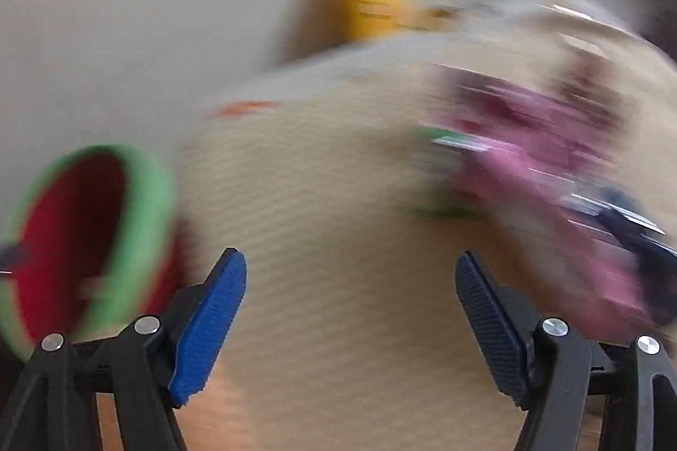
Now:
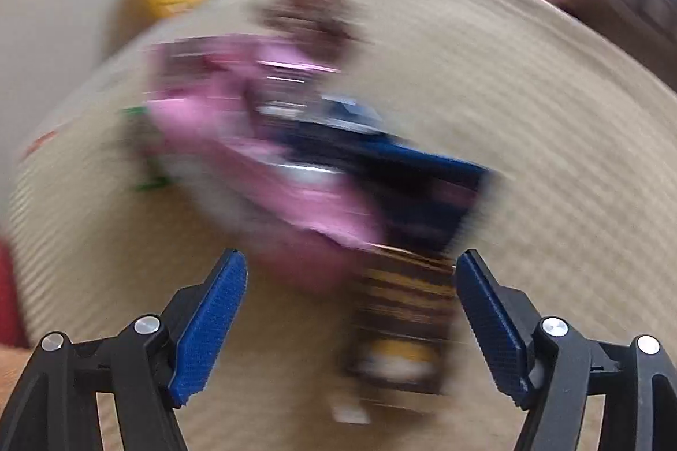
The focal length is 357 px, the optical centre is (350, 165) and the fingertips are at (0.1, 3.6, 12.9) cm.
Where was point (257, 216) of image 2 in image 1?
[576, 280]
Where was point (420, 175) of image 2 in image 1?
[665, 268]
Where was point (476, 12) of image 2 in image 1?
out of view
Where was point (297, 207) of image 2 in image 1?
[602, 279]
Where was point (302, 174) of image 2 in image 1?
[605, 251]
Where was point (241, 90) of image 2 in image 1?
[557, 157]
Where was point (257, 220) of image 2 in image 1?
[576, 284]
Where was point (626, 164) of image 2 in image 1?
out of view
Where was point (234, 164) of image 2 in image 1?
[566, 229]
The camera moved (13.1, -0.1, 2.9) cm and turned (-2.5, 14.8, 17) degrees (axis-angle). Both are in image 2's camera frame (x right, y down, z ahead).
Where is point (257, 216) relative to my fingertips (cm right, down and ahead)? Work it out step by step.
In image 1: (576, 280)
Lens distortion: too large to triangulate
Estimated depth ≈ 14.8 cm
Right of the camera ≈ -4.0 cm
Down from the camera ≈ 2.2 cm
From the fingertips = (right, down, depth) − fingertips = (-4.0, 2.2, 14.8) − (0.1, 3.6, 12.9) = (-4.1, -1.4, 1.9) cm
Between the fingers? no
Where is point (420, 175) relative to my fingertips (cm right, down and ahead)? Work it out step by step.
In image 1: (665, 268)
Lens distortion: too large to triangulate
Estimated depth ≈ 15.5 cm
Right of the camera = (x − centre x) × depth / focal length = (420 − 350) × 15.5 / 357 = 3.0 cm
Down from the camera = (y − centre y) × depth / focal length = (175 − 165) × 15.5 / 357 = 0.4 cm
From the fingertips = (right, down, depth) − fingertips = (3.0, 0.4, 15.5) − (0.1, 3.6, 12.9) = (2.9, -3.2, 2.6) cm
Between the fingers? no
